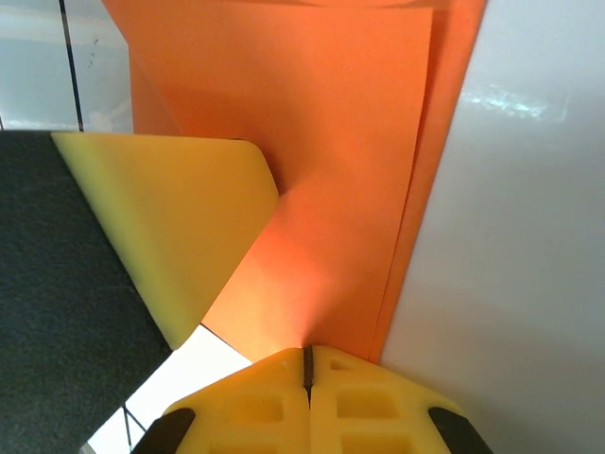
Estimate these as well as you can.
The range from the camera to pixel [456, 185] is 61 millimetres.
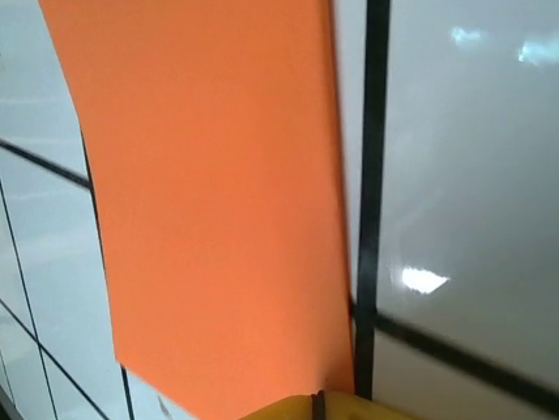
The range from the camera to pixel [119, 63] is 112 millimetres.
